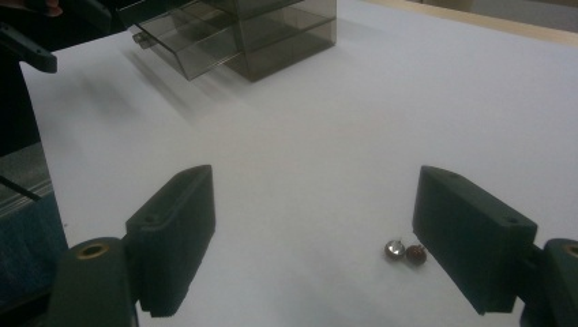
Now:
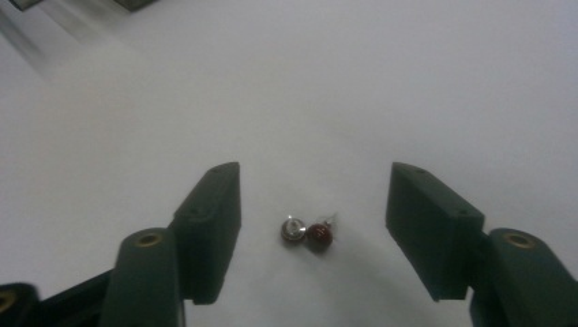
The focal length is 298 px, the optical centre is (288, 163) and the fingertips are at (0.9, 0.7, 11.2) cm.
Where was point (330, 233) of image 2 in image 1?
[425, 252]
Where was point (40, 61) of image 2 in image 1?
[187, 113]
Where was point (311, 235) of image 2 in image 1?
[409, 253]
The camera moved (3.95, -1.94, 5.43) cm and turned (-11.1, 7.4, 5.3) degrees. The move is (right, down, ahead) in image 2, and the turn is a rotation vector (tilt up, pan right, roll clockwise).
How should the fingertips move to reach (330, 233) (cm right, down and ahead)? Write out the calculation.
Same point in image 1: (425, 252)
Lens distortion: small
Without the rotation = (425, 252) rotated by (11.1, -7.4, -5.3) degrees = (381, 179)
Parallax in y = 179 − 233 = -54 px
Pixels from centre = 179 − 163 = 16 px
Depth = (focal length × move down − pixels from centre × move ahead) ÷ parallax = (298 × (-1.94) − 16 × 5.43) ÷ (-54) = (-578.12 − 86.88) ÷ (-54) = -665 ÷ (-54) = 12.3 cm
Right of the camera = (x − centre x) × depth ÷ focal length = (330 − 288) × 12.3 ÷ 298 = 1.7 cm
Down from the camera = (y − centre y) × depth ÷ focal length = (233 − 163) × 12.3 ÷ 298 = 2.9 cm
Offset = (right, down, depth) − fingertips = (1.7, 2.9, 12.3) − (0.9, 0.7, 11.2) = (0.8, 2.2, 1.1) cm
Would the fingertips close on that exact spot? no
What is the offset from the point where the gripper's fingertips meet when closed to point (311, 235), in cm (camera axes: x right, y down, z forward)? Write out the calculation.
Same point in image 1: (409, 253)
Lens distortion: small
Without the rotation = (409, 253) rotated by (11.1, -7.4, -5.3) degrees = (367, 181)
Parallax in x = 367 − 311 = 56 px
Pixels from centre = 367 − 288 = 79 px
Depth = (focal length × move right − pixels from centre × move ahead) ÷ parallax = (298 × 3.95 − 79 × 5.43) ÷ 56 = (1177.1 − 428.97) ÷ 56 = 748.13 ÷ 56 = 13.4 cm
Right of the camera = (x − centre x) × depth ÷ focal length = (311 − 288) × 13.4 ÷ 298 = 1.0 cm
Down from the camera = (y − centre y) × depth ÷ focal length = (235 − 163) × 13.4 ÷ 298 = 3.2 cm
Offset = (right, down, depth) − fingertips = (1.0, 3.2, 13.4) − (0.9, 0.7, 11.2) = (0.1, 2.5, 2.2) cm
Would the fingertips close on that exact spot? no
